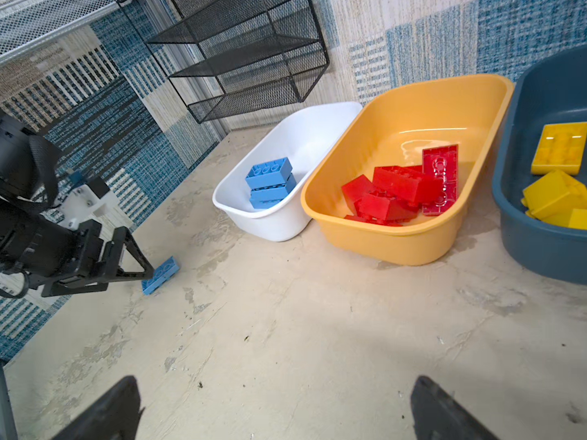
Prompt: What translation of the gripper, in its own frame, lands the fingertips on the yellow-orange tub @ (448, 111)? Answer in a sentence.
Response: Move the gripper 23.0cm right, 6.6cm up and 32.9cm forward.

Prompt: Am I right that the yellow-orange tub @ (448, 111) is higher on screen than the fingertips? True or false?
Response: True.

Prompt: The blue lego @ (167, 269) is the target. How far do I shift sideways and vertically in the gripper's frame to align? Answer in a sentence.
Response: Aligning the claw with the blue lego @ (167, 269) in gripper coordinates takes 17.1cm left and 15.4cm down.

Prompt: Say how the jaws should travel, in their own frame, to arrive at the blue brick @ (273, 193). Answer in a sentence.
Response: The TCP reaches the blue brick @ (273, 193) after a tool-frame translation of 0.1cm right, 3.7cm down and 32.8cm forward.

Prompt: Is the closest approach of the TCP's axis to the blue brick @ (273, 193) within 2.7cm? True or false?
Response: false

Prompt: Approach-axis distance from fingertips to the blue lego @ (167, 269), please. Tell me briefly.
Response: 32.0cm or so.

